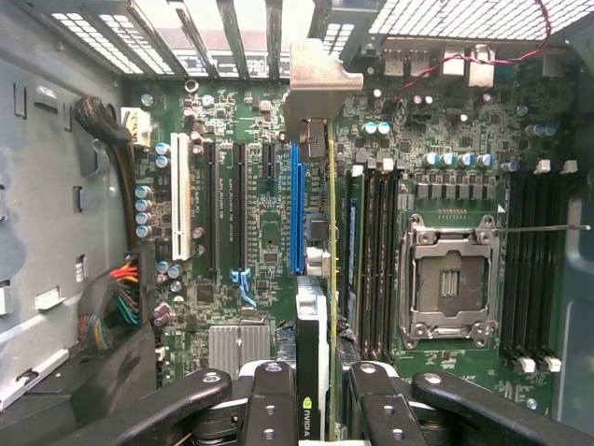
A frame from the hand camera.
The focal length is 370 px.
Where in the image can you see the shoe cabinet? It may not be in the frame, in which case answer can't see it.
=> can't see it
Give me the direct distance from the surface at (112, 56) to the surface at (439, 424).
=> about 24 centimetres
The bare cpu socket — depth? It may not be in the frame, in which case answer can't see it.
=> about 28 centimetres
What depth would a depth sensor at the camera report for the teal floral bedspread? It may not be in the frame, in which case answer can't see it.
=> can't see it
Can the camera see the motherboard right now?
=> yep
